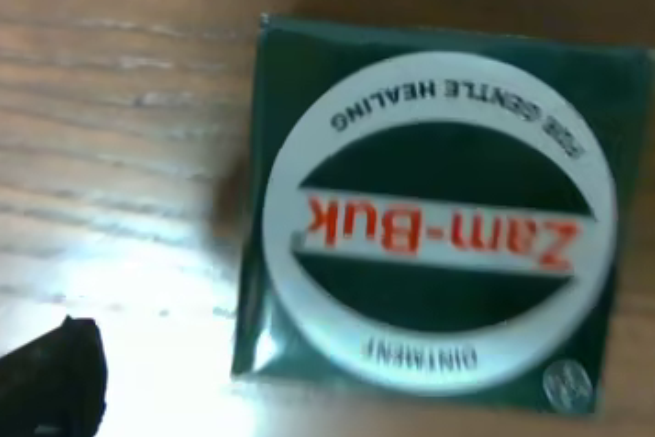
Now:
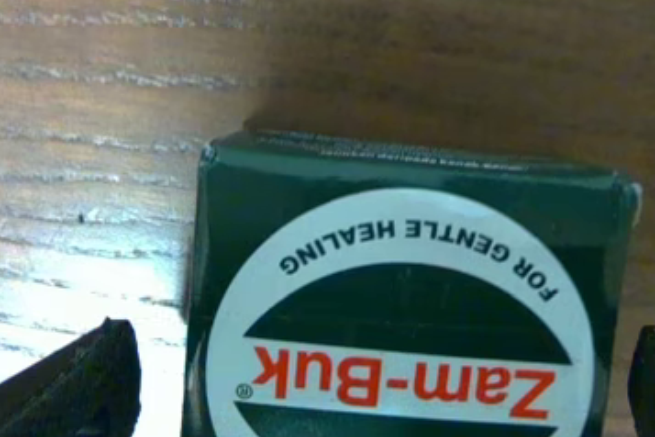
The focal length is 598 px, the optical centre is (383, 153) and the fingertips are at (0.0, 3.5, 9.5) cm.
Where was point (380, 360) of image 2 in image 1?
[420, 210]
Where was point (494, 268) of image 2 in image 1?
[526, 127]
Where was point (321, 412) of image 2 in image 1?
[366, 260]
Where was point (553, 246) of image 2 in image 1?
[580, 108]
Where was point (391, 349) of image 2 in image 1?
[430, 199]
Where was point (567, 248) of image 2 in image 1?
[594, 109]
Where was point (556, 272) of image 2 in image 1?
[583, 132]
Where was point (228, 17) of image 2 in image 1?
out of view
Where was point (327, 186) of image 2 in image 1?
[373, 50]
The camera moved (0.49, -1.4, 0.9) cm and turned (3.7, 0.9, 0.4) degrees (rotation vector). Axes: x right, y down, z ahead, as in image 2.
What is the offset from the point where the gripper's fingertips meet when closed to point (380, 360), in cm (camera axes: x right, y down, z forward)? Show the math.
Same point in image 1: (420, 210)
Lens distortion: small
With the camera's turn undone = (420, 210) rotated by (-3.7, -0.9, -0.4) degrees = (411, 249)
Shift in y = 249 - 360 = -111 px
Pixels from centre = 249 - 153 = 96 px
Depth = (focal length * move down - pixels from centre * move ahead) / shift = (598 * (-1.4) - 96 * 0.9) / (-111) = (-837.2 - 86.4) / (-111) = -923.6 / (-111) = 8.3 cm
Right of the camera = (x - centre x) * depth / focal length = (380 - 383) * 8.3 / 598 = 0.0 cm
Down from the camera = (y - centre y) * depth / focal length = (360 - 153) * 8.3 / 598 = 2.9 cm
From the fingertips = (right, down, depth) - fingertips = (0.0, 2.9, 8.3) - (0.0, 3.5, 9.5) = (0.0, -0.6, -1.2) cm
Between the fingers? maybe
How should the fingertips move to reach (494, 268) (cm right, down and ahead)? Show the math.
Same point in image 1: (526, 127)
Lens distortion: small
With the camera's turn undone = (526, 127) rotated by (-3.7, -0.9, -0.4) degrees = (516, 165)
Shift in y = 165 - 268 = -103 px
Pixels from centre = 165 - 153 = 12 px
Depth = (focal length * move down - pixels from centre * move ahead) / shift = (598 * (-1.4) - 12 * 0.9) / (-103) = (-837.2 - 10.8) / (-103) = -848 / (-103) = 8.2 cm
Right of the camera = (x - centre x) * depth / focal length = (494 - 383) * 8.2 / 598 = 1.5 cm
Down from the camera = (y - centre y) * depth / focal length = (268 - 153) * 8.2 / 598 = 1.6 cm
From the fingertips = (right, down, depth) - fingertips = (1.5, 1.6, 8.2) - (0.0, 3.5, 9.5) = (1.5, -1.9, -1.3) cm
Between the fingers? no
